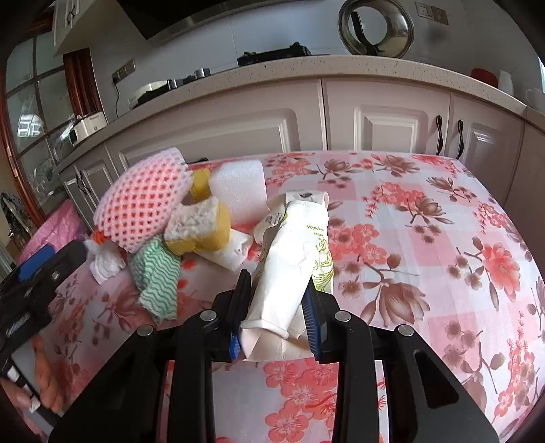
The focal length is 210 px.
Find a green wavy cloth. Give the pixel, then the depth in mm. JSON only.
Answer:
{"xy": [157, 279], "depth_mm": 169}

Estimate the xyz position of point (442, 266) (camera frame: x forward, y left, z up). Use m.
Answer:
(0.160, -0.171, -0.042)

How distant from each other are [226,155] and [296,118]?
7.93 inches

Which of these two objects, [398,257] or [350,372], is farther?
[398,257]

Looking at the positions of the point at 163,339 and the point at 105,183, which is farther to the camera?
the point at 105,183

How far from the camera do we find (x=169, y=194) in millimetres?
187

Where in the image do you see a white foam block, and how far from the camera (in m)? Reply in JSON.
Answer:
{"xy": [238, 187], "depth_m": 0.231}

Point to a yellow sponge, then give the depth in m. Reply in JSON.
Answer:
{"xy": [201, 228], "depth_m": 0.188}

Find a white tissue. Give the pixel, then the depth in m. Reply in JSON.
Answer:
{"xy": [104, 266], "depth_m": 0.207}

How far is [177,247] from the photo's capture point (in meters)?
0.193

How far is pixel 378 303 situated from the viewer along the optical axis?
15.3 centimetres

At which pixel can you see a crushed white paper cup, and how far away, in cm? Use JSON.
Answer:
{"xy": [293, 252], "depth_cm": 9.8}

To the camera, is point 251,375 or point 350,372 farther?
point 251,375

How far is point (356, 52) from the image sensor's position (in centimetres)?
52.1

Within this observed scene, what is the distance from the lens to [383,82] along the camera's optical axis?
301mm

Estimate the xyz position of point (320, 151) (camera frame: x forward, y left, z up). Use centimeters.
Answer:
(41.2, -9.7, 15.2)

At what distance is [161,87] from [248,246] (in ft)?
2.494

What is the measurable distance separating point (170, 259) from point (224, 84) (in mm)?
358

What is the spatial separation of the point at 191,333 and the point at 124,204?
0.162 meters

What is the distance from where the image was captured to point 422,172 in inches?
11.81

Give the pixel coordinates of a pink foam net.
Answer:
[143,201]

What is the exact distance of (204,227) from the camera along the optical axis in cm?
18.8

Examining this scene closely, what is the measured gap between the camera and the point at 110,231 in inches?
6.26
